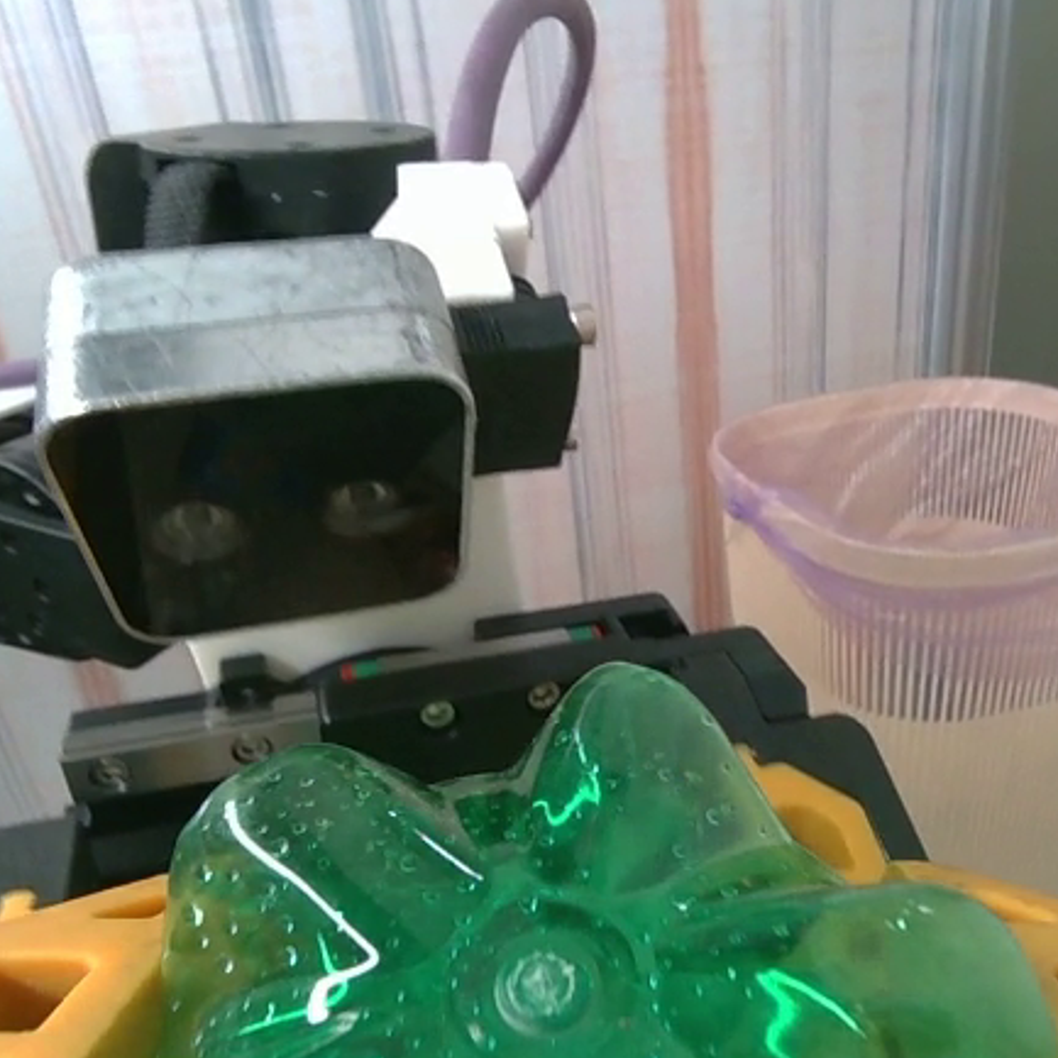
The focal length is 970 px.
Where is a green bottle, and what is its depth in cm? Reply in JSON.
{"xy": [580, 951], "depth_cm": 5.7}
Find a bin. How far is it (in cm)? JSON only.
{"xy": [966, 555], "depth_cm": 44.6}
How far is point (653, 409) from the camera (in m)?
0.812
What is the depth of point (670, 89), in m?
0.714
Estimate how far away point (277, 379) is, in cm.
9.2
